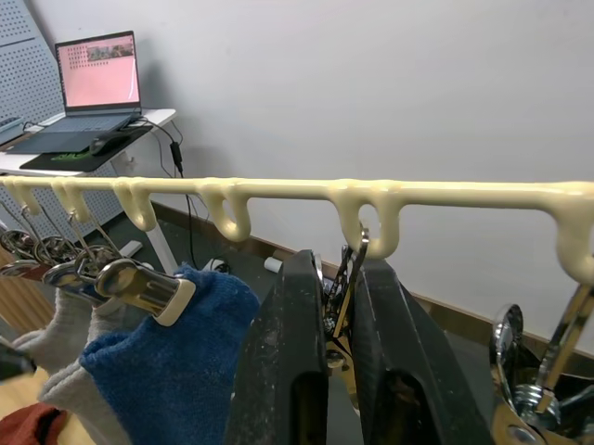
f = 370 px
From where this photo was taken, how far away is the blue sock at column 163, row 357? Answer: roughly 14.8cm
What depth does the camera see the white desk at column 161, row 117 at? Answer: roughly 104.8cm
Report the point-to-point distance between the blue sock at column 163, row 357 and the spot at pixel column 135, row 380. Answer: roughly 2.0cm
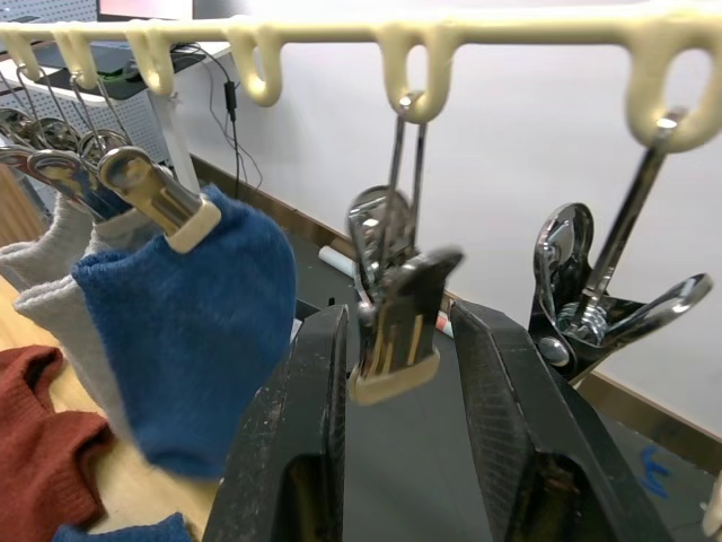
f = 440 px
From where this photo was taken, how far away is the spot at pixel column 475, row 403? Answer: roughly 8.2cm
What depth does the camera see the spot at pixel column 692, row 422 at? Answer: roughly 92.5cm
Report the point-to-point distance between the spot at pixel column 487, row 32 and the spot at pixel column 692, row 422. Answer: roughly 115.8cm
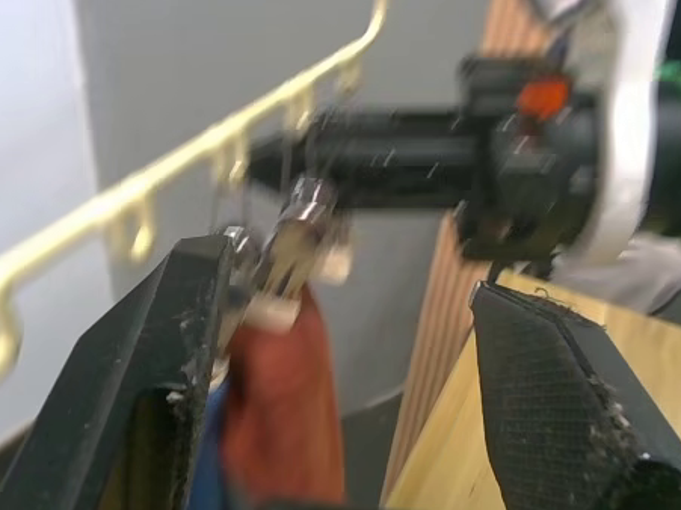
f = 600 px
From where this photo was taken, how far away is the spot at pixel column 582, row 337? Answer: roughly 7.9cm
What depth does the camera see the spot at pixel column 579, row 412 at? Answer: roughly 7.1cm
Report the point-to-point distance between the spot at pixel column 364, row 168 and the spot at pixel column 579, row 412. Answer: roughly 10.6cm
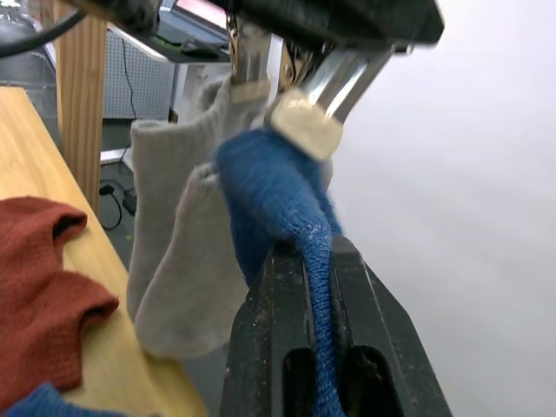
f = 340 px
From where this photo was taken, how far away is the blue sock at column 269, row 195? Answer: roughly 8.7cm
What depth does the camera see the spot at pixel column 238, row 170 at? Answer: roughly 9.6cm
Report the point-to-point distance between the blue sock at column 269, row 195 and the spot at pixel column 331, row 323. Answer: roughly 3.5cm
